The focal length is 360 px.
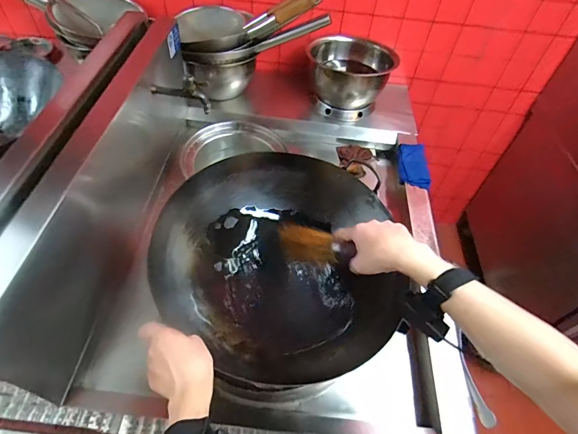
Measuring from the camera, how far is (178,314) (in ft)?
2.141

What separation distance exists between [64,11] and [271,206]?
94.0 cm

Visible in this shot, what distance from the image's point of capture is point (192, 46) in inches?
42.22

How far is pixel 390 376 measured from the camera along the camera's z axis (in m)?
0.868

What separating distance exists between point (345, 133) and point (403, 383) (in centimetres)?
81.1

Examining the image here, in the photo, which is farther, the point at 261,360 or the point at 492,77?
the point at 492,77

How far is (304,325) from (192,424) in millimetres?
364

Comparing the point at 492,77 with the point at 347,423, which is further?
the point at 492,77

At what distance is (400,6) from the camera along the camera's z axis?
1.222 metres

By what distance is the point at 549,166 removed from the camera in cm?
118.7

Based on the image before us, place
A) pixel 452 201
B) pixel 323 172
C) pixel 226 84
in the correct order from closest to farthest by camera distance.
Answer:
pixel 323 172 < pixel 226 84 < pixel 452 201

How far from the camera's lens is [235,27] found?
1.239 metres

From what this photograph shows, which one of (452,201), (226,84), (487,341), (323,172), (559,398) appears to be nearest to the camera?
(559,398)

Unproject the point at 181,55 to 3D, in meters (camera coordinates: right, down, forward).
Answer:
(-0.314, -0.472, 1.066)

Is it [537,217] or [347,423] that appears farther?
[537,217]

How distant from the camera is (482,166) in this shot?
1754mm

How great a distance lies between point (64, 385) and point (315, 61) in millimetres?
1070

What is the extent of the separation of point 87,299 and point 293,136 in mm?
775

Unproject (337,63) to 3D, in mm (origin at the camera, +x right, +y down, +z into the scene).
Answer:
(167, -527, 1256)

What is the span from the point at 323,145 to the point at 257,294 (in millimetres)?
625

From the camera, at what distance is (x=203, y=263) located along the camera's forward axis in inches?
29.84

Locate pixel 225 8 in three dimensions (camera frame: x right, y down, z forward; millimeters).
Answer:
(-209, -686, 1202)

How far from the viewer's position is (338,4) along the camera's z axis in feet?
4.031
